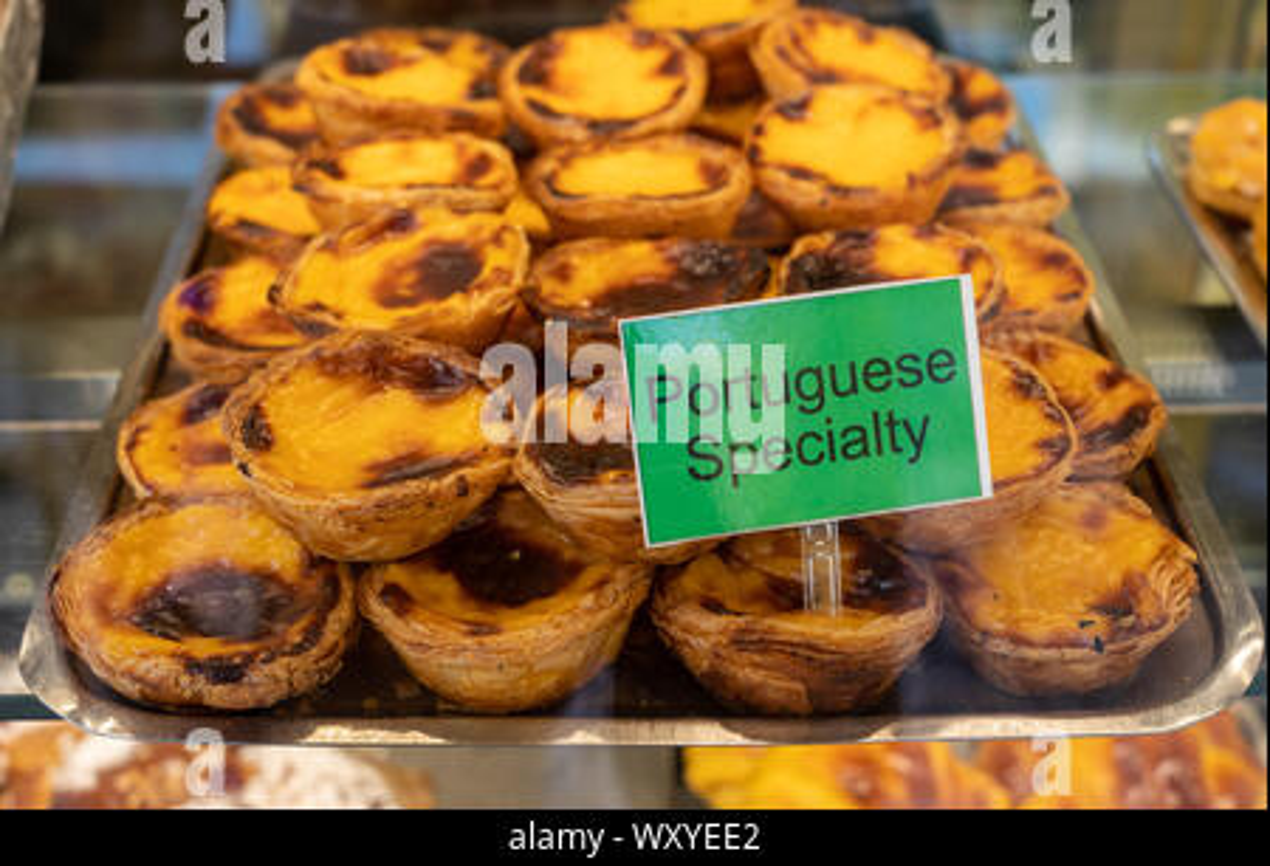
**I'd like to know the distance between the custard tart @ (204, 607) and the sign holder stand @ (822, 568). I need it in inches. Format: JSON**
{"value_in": 6.1}

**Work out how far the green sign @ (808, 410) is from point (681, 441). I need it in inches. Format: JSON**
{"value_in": 1.2}

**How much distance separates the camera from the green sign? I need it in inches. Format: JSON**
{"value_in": 18.2}

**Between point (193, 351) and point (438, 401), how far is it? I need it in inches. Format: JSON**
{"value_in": 3.8}

